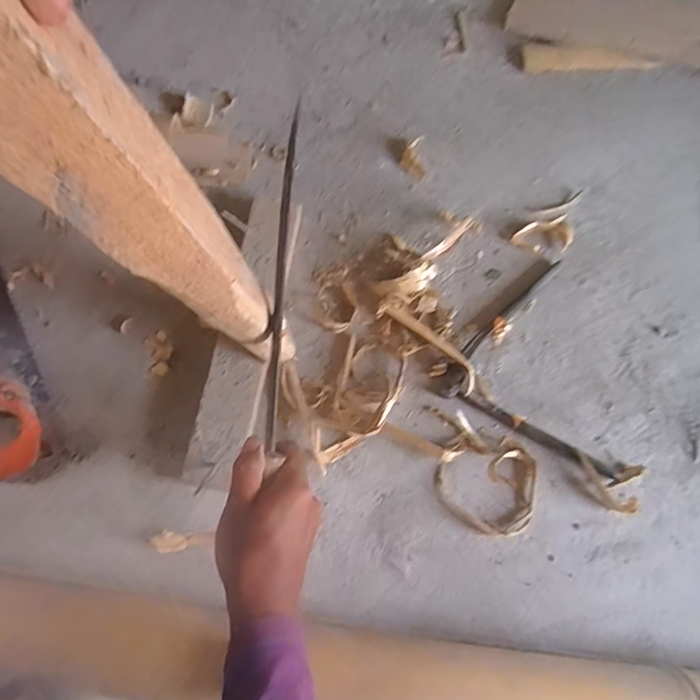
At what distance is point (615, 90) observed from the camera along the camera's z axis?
2.284ft

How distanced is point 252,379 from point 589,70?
61.1 centimetres

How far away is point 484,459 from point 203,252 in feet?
1.281

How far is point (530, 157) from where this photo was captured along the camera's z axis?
663 millimetres

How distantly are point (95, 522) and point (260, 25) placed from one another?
0.654m

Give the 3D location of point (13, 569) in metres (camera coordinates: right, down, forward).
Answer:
(-0.322, 0.210, 0.499)

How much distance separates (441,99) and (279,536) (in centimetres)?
58.4

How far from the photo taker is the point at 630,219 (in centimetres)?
64.1

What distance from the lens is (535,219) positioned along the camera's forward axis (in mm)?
639

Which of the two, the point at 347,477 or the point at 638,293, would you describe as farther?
the point at 638,293

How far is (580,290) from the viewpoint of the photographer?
24.22 inches

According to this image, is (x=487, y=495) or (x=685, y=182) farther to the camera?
(x=685, y=182)

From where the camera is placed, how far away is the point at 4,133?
165 mm

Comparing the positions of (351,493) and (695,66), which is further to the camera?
(695,66)

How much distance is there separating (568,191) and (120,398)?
586 millimetres

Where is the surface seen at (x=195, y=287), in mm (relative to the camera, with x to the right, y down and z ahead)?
(-92, -37, 311)

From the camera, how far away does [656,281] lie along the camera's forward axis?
23.98 inches

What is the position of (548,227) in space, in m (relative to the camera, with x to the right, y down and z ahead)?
(0.241, -0.149, 0.633)

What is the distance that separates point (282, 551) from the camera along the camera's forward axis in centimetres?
38.4

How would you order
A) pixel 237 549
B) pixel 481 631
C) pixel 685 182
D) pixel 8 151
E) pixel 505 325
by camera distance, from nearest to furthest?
pixel 8 151, pixel 237 549, pixel 481 631, pixel 505 325, pixel 685 182

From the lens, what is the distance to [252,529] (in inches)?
15.09

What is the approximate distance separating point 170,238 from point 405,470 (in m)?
0.380

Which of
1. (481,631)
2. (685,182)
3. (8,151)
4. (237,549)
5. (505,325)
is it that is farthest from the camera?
(685,182)
